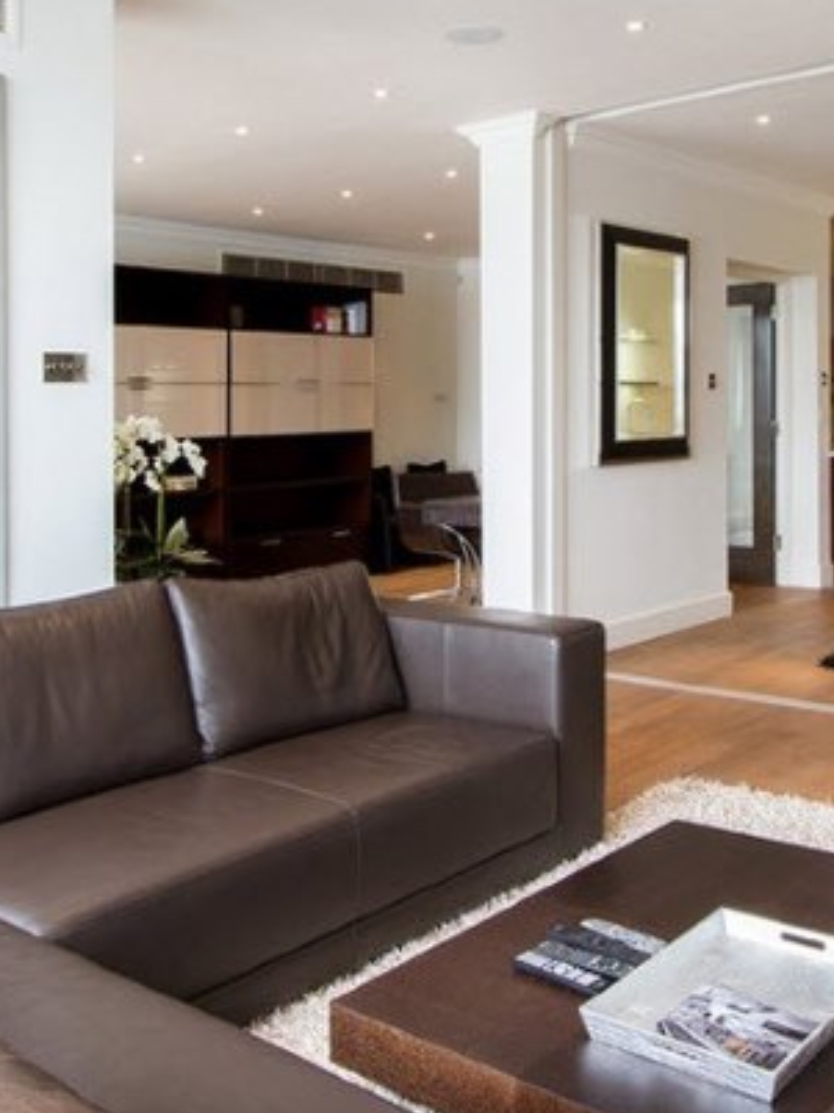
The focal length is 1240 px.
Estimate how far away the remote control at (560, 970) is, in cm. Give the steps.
Edges: (517, 954), (605, 990)
Physical size across the line of sight ~ 15.3 cm
Apparent size = sqrt((605 - 517)**2 + (990 - 954)**2) = 95 px
Distance from the camera = focal length * physical size / apparent size = 1240 * 15.3 / 95 = 199.7 cm
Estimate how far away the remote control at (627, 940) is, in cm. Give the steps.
Edges: (577, 923), (660, 951)
Physical size across the line of sight ~ 15.1 cm
Apparent size = sqrt((660 - 577)**2 + (951 - 923)**2) = 88 px
Distance from the camera = focal length * physical size / apparent size = 1240 * 15.1 / 88 = 212.8 cm
